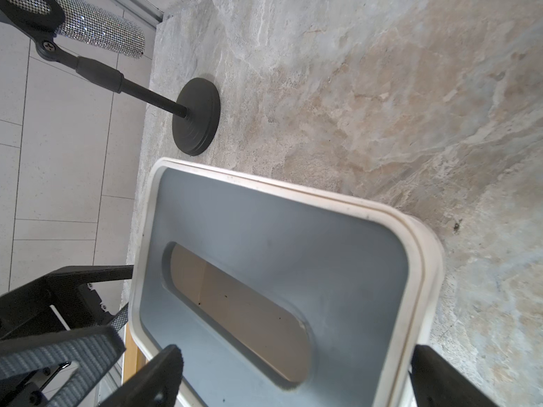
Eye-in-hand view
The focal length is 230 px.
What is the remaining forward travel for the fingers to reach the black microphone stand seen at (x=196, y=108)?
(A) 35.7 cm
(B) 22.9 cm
A
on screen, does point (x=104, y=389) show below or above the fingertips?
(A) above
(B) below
B
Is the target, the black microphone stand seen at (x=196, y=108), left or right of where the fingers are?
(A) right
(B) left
B
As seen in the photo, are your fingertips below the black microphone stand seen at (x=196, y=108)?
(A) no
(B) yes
B
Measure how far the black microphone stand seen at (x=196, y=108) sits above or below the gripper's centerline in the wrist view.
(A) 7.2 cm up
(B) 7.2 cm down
A
